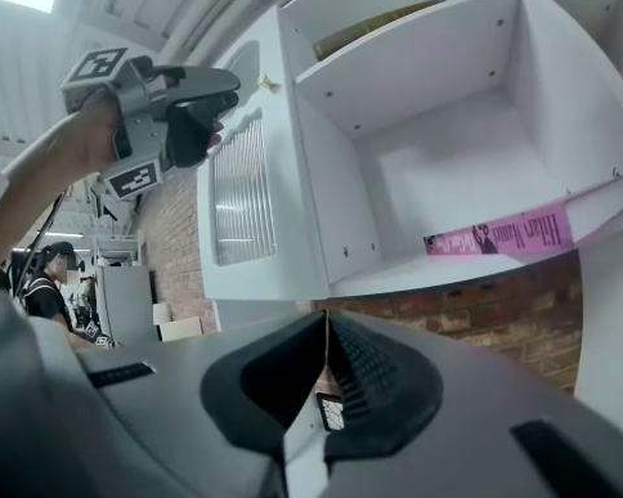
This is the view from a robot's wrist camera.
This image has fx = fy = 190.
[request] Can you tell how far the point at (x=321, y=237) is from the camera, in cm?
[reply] 23 centimetres.
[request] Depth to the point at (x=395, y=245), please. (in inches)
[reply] 16 inches.
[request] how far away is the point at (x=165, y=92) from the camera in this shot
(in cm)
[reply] 13 centimetres.
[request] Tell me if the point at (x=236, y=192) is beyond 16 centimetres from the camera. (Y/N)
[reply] Y.
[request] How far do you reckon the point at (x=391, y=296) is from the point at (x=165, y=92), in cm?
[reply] 57 centimetres.
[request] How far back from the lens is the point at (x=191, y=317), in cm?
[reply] 127 centimetres.
